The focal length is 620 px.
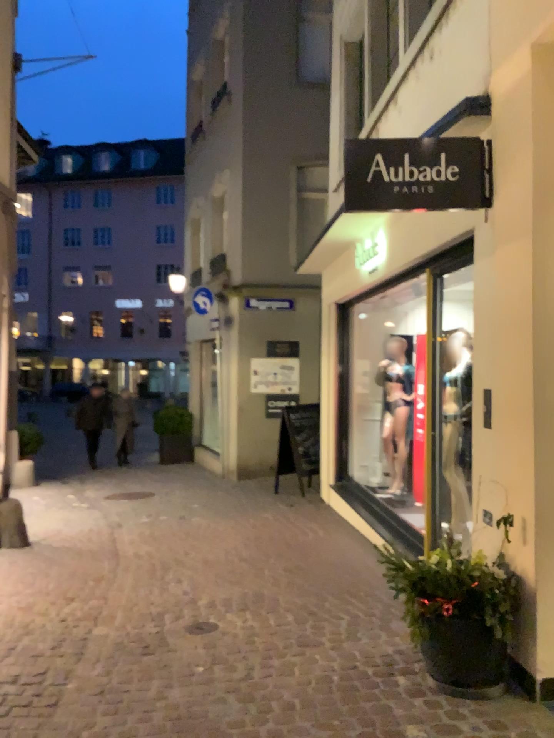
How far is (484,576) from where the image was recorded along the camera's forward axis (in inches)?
108

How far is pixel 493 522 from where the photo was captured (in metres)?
2.91

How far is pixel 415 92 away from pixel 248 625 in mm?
3665

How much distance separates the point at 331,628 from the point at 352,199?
2.40 metres

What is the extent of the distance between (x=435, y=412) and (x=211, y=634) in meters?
2.19

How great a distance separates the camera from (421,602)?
2822mm

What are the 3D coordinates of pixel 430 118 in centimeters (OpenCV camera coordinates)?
(100, -158, 400)

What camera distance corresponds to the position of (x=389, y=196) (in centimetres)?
319

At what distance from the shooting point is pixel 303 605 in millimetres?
3914

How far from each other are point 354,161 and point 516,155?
83 cm

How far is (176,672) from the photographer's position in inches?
119

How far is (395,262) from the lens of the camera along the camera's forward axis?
488 cm

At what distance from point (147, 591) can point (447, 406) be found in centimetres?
247

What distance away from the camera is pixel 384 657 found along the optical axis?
312 cm

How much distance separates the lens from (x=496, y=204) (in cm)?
297

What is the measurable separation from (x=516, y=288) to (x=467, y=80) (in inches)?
51.4

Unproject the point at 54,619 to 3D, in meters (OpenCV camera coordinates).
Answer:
(-1.34, 1.57, 3.73)

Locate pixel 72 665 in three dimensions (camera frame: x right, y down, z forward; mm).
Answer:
(-1026, 1538, 3100)
